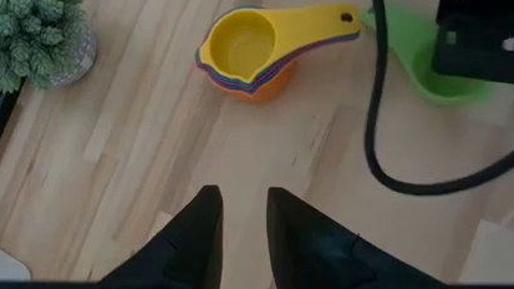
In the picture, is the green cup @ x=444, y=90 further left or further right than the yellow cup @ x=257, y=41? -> right
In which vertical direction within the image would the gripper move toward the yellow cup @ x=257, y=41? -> up
